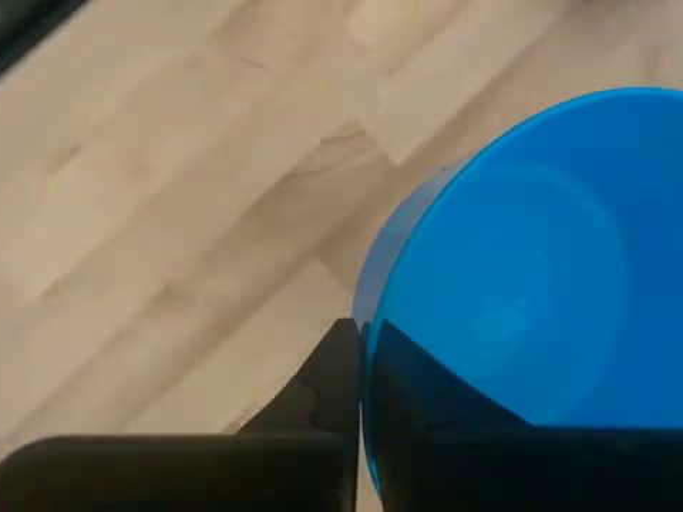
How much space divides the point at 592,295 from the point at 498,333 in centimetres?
3.4

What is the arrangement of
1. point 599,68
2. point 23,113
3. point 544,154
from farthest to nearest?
point 599,68 > point 23,113 > point 544,154

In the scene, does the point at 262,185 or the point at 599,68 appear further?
the point at 599,68

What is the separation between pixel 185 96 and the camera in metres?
0.272

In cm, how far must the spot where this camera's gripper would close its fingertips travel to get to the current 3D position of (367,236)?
19.6

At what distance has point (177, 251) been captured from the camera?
278 millimetres

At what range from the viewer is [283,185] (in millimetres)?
288

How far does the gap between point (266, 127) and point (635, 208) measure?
0.675ft

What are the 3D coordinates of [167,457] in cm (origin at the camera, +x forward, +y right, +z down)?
(3.4, -1.3, 1.5)

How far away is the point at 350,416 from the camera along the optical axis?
63mm

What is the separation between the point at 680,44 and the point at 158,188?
37.6 centimetres

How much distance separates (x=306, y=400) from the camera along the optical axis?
6.6 centimetres

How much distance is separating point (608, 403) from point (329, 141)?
0.679 feet

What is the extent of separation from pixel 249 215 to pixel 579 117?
0.205 meters

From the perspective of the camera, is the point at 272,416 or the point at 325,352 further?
the point at 325,352

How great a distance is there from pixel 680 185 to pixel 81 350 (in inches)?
11.70

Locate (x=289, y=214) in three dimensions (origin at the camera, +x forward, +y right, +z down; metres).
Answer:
(0.291, -0.033, -0.027)

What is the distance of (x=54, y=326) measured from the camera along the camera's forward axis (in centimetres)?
26.6

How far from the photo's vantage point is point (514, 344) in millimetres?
154

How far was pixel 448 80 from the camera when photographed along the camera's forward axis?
306mm

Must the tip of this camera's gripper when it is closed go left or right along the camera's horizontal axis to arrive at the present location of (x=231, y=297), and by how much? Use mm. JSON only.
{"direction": "left", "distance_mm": 74}

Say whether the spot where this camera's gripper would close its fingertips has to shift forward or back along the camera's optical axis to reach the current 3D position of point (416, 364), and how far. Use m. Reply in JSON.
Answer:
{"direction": "back", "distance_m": 0.030}

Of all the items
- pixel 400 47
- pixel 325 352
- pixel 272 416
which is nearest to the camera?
pixel 272 416

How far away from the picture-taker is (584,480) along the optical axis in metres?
0.037

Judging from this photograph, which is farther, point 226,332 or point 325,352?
point 226,332

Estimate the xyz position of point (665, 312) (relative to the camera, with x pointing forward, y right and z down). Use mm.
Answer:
(148, 101, 18)

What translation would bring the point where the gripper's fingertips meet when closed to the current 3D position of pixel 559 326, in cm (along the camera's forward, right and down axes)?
(4.6, 6.7, 0.4)
